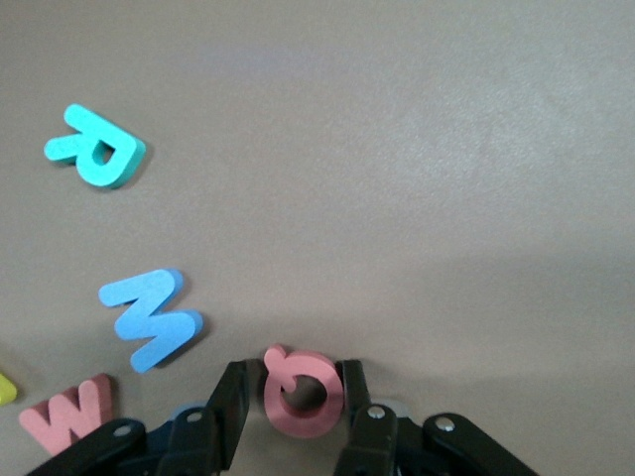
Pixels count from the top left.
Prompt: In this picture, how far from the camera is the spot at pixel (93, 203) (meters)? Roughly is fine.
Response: 0.16

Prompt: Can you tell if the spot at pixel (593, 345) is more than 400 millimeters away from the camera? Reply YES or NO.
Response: NO

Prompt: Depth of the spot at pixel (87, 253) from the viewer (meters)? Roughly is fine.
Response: 0.16

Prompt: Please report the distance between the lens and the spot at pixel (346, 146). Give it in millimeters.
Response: 158

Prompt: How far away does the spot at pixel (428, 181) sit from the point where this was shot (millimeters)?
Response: 156

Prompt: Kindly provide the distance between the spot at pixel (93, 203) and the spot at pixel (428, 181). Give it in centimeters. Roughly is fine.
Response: 14

